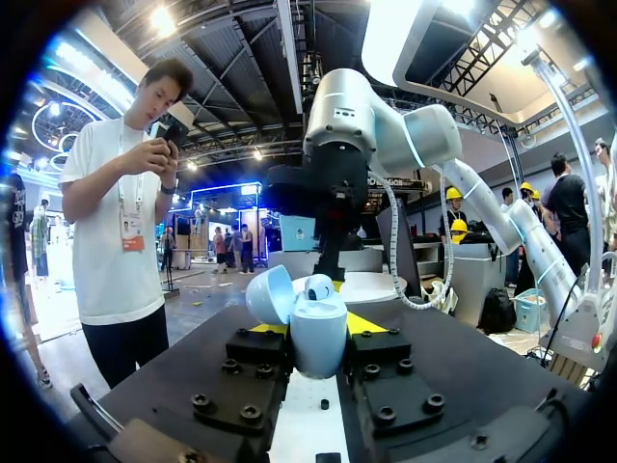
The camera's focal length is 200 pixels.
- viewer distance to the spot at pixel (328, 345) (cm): 9.3
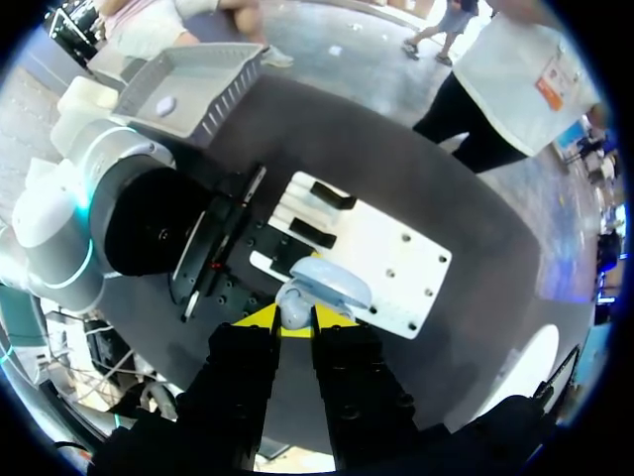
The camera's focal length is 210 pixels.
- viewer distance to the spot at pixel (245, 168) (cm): 32.1
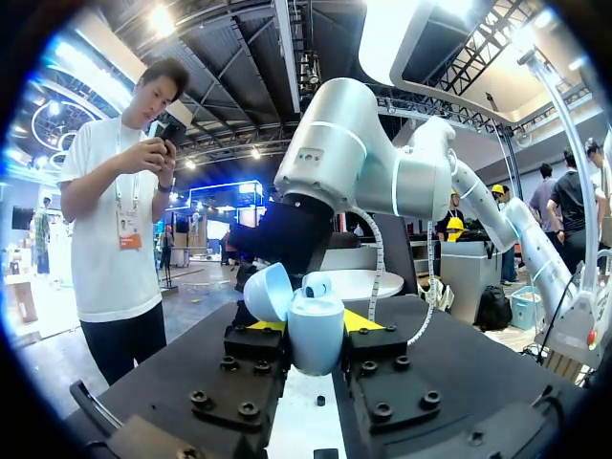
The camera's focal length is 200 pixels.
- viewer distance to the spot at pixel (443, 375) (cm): 20.4
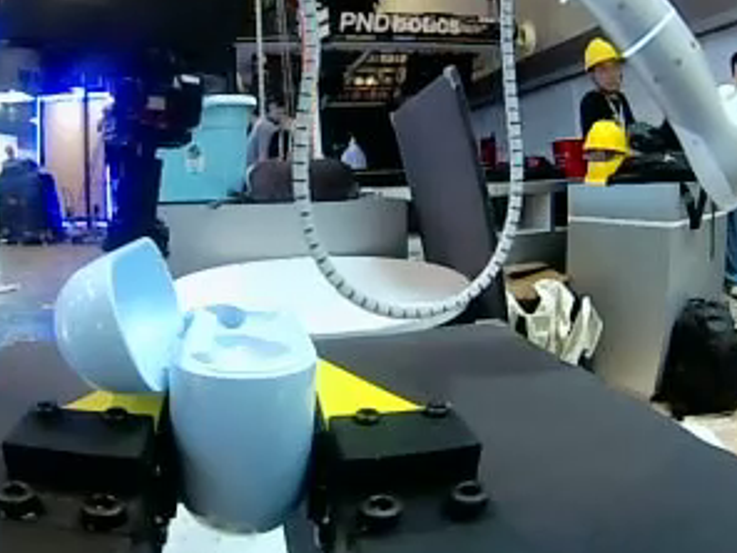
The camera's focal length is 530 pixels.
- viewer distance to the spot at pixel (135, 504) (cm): 7.9
